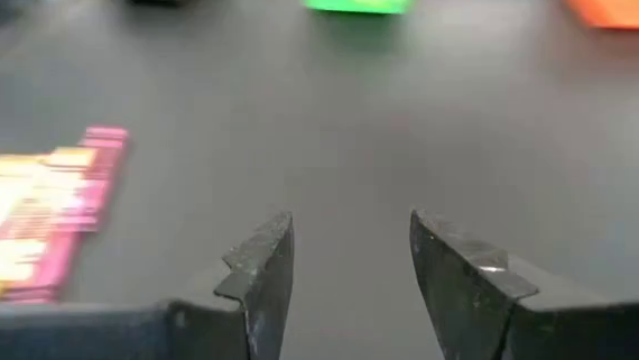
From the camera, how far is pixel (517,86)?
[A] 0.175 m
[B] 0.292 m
[B]
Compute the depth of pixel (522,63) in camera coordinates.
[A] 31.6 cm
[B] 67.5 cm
[A]
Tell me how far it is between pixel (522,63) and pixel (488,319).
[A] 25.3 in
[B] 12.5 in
[B]
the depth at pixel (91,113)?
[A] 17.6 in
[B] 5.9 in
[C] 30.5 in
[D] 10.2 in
[D]
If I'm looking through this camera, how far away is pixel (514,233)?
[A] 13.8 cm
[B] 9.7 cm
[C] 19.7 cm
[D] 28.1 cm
[C]
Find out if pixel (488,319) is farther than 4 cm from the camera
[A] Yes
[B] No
[A]
